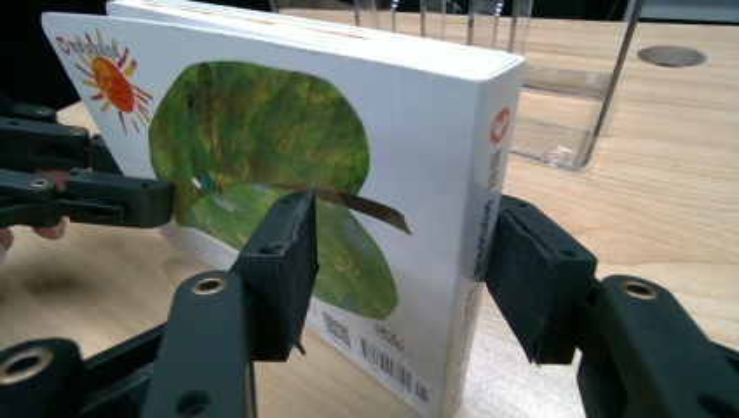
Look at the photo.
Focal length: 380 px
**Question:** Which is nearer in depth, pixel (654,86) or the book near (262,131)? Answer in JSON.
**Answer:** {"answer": "book near (262,131)"}

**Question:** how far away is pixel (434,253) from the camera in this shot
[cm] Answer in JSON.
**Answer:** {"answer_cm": 8.3}

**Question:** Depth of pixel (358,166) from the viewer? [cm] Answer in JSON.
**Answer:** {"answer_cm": 8.4}

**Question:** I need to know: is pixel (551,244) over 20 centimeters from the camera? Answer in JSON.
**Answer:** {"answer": false}

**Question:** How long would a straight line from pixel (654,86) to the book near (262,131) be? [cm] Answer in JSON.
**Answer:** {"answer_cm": 33.4}

